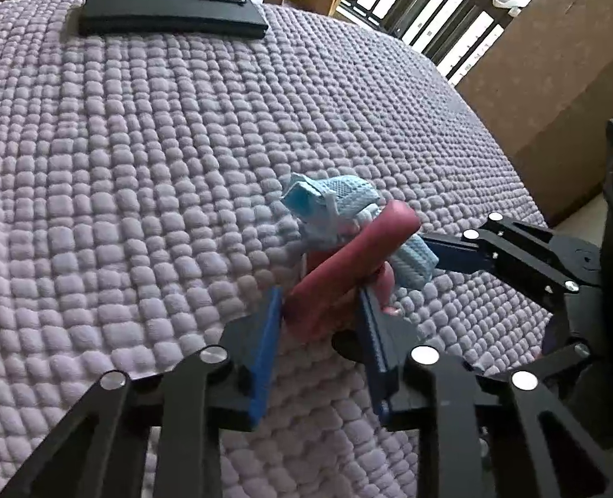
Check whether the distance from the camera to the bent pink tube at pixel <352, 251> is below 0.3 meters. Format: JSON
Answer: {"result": true}
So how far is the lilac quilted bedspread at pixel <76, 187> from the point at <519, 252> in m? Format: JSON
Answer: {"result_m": 0.196}
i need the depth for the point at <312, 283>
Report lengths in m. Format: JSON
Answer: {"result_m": 0.118}
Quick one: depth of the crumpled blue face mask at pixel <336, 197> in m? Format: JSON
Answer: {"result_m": 0.126}
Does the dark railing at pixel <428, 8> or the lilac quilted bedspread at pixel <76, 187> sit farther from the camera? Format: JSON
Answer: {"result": "dark railing"}
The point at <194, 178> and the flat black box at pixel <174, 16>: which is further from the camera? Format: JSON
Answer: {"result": "flat black box at pixel <174, 16>"}
